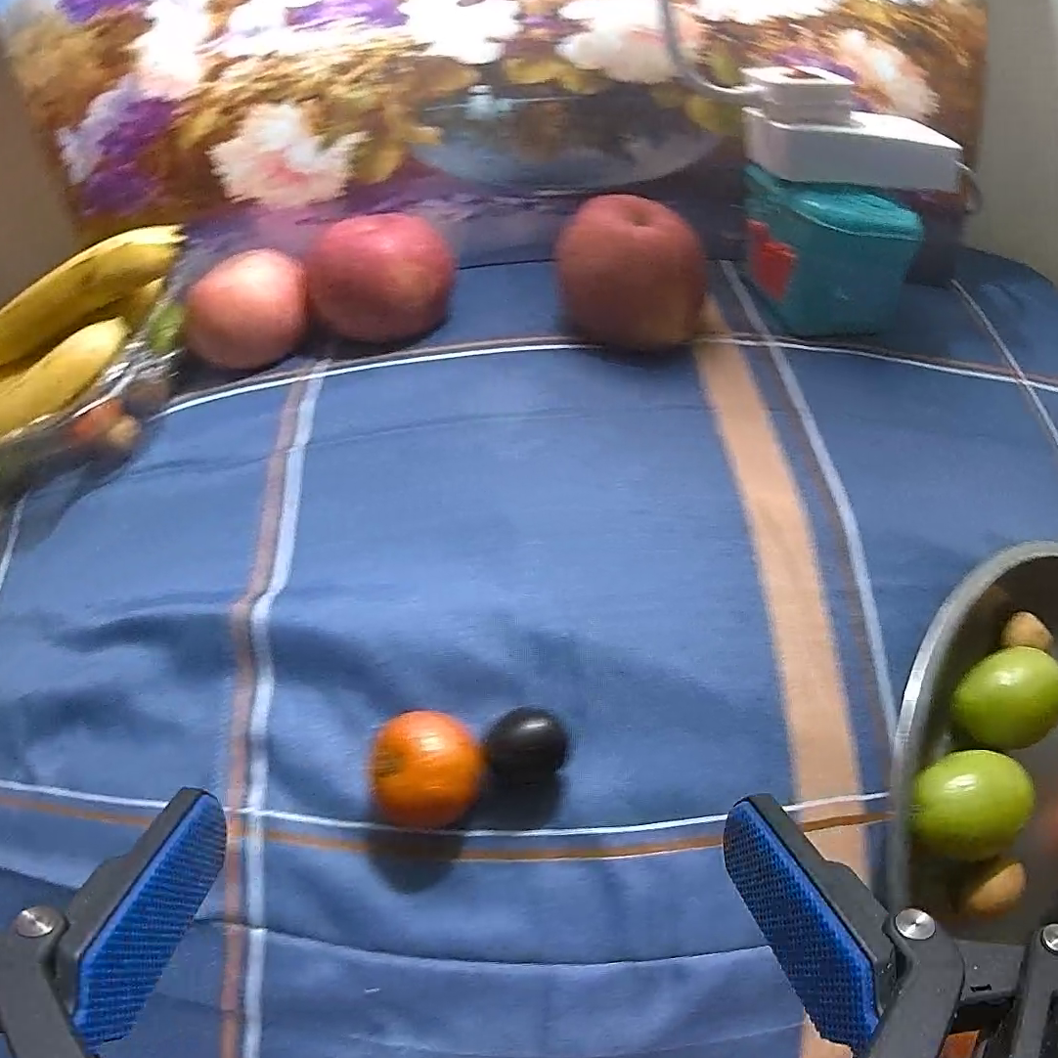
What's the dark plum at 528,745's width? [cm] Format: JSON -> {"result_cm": 2.8}
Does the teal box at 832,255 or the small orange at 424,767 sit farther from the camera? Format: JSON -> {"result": "teal box"}
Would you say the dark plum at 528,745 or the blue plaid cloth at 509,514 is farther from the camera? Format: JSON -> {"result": "blue plaid cloth"}
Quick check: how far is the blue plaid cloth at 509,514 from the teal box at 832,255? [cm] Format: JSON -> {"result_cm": 21.5}
